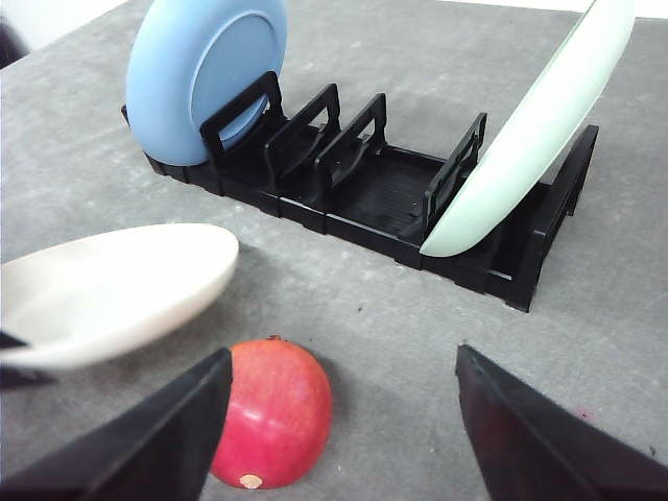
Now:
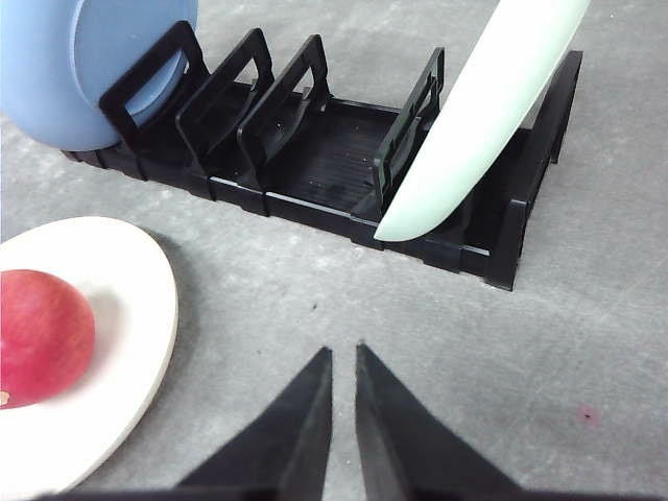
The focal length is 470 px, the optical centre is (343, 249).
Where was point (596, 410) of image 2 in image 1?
[591, 411]
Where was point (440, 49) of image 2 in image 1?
[484, 114]
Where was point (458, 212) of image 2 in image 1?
[489, 240]
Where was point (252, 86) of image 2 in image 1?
[319, 129]
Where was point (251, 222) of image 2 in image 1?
[309, 238]
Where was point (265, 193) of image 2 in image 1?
[326, 214]
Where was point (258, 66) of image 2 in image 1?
[329, 113]
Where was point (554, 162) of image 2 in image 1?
[571, 214]
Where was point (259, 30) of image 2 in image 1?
[334, 85]
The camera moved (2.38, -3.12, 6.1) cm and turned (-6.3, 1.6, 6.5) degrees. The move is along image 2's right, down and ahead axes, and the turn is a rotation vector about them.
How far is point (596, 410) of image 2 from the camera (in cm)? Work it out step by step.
In image 1: (591, 411)
Lens distortion: small
Corrected for the turn = (591, 411) rotated by (6.3, -1.6, -6.5) degrees = (581, 327)
Disparity in y = 327 − 410 = -83 px
Pixels from centre = 327 − 249 = 78 px
Depth = (focal length × move down − pixels from centre × move ahead) / disparity = (470 × (-3.12) − 78 × 6.1) / (-83) = (-1466.4 − 475.8) / (-83) = -1942.2 / (-83) = 23.4 cm
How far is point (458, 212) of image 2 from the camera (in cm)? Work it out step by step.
In image 1: (489, 240)
Lens distortion: small
Corrected for the turn = (489, 240) rotated by (6.3, -1.6, -6.5) degrees = (471, 173)
Disparity in y = 173 − 212 = -39 px
Pixels from centre = 173 − 249 = -76 px
Depth = (focal length × move down − pixels from centre × move ahead) / disparity = (470 × (-3.12) − (-76) × 6.1) / (-39) = (-1466.4 − (-463.6)) / (-39) = -1002.8 / (-39) = 25.7 cm
